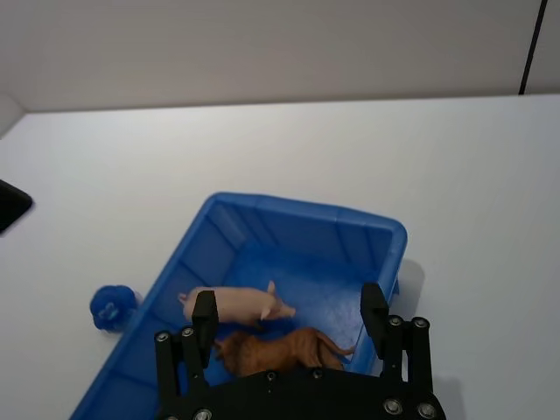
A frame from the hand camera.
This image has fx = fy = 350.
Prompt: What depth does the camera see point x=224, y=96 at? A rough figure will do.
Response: 54 centimetres

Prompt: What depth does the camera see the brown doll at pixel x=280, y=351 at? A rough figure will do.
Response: 25 centimetres

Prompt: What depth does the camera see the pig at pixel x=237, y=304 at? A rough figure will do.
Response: 27 centimetres

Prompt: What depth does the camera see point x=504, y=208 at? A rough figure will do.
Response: 29 centimetres

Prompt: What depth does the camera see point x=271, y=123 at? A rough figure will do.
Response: 47 centimetres

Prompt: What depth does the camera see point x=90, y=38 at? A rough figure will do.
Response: 53 centimetres

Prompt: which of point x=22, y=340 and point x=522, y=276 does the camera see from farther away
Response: point x=22, y=340

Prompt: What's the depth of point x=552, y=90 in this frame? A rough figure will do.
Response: 35 centimetres

